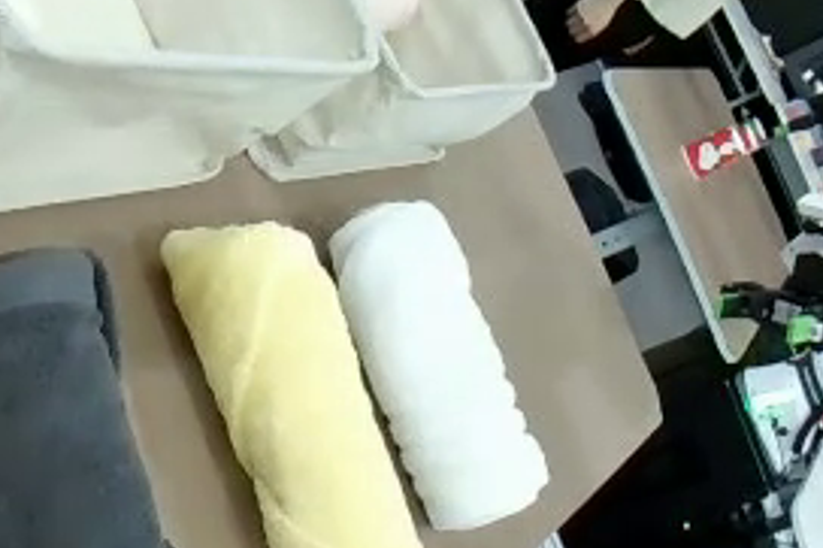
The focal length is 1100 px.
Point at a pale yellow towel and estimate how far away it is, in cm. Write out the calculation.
Pixel: (261, 313)
Opposite edges: (233, 446), (366, 396)
Apparent span = √((366 − 233)² + (446 − 396)²) = 142 px
Real span ≈ 7.2 cm
Depth = focal length × real span ÷ apparent span = 1100 × 7.2 ÷ 142 = 55.8 cm
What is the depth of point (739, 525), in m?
2.103
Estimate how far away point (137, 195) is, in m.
0.594
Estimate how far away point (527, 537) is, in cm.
79.7
